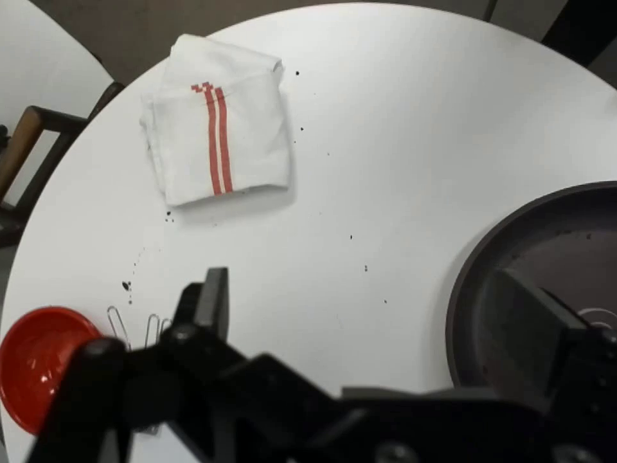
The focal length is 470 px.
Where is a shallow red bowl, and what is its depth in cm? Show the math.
Pixel: (38, 359)
Edge pixels: (5, 408), (71, 309)
Apparent span = √((71 - 5)² + (408 - 309)²) = 119 px
True span ≈ 15.0 cm
Depth = focal length · true span / apparent span = 470 · 15.0 / 119 = 59.2 cm
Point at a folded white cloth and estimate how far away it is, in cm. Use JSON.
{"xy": [253, 141], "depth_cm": 59.3}
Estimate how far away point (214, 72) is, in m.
0.62
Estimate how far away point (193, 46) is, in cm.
63.5
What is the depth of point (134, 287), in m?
0.65
